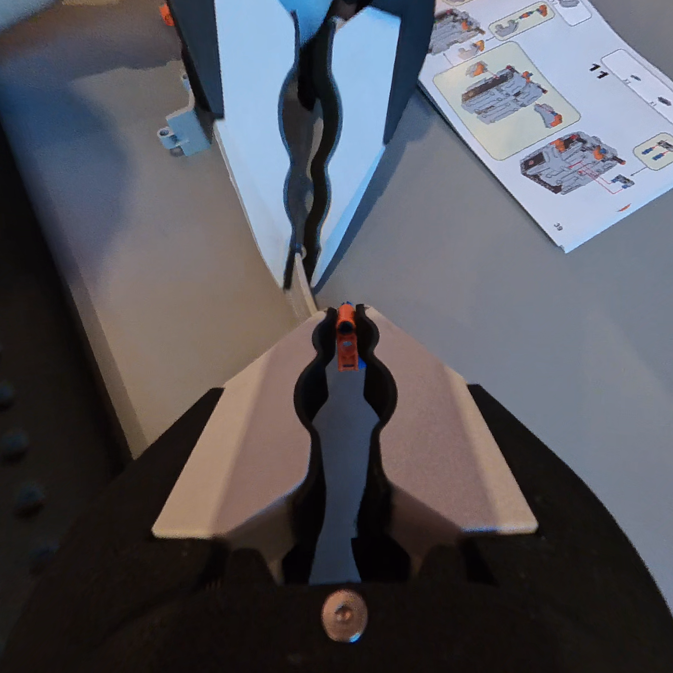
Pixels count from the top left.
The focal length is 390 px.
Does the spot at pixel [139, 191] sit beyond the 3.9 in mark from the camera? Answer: Yep
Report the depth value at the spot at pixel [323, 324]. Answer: It's 12.2 cm away.
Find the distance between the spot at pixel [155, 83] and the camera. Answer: 24.0 cm.
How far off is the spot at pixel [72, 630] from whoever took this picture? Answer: About 5.3 cm from the camera.
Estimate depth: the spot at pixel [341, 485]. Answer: The spot at pixel [341, 485] sits about 15.8 cm away.
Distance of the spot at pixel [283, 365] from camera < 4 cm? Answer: Nope
